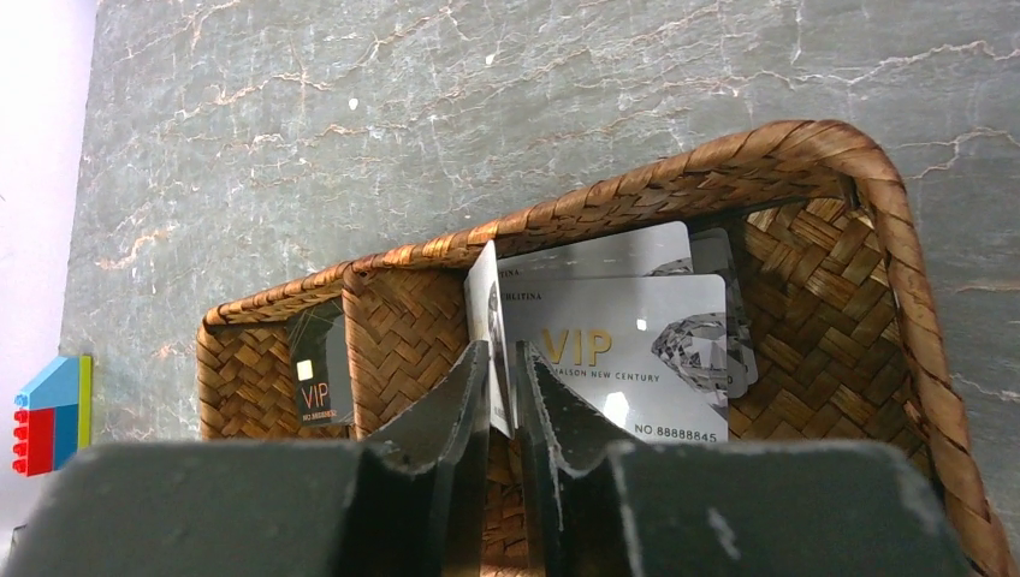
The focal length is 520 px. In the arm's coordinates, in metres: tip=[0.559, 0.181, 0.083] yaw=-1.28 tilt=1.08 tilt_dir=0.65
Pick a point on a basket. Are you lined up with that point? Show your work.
Basket: at (795, 183)
Spot straight below the gripper: (559, 347)
Gap right in the image ≈ 0.074 m
Gap up in the image ≈ 0.044 m
Image right, in the arm's axes = (cos(yaw), sin(yaw)) = (cos(-1.28), sin(-1.28)) = (0.287, -0.958)
Image up, in the arm's axes = (-sin(yaw), cos(yaw)) = (0.958, 0.287)
Move = gap right × image right + gap up × image up = 0.074 × (0.287, -0.958) + 0.044 × (0.958, 0.287) = (0.063, -0.058) m
Target = tip + move = (0.559, 0.181) + (0.063, -0.058) = (0.622, 0.123) m
Distance to move = √(0.063² + (-0.058)²) = 0.086 m
Lined up (within 0.02 m)? 0.086 ≥ 0.02, so no
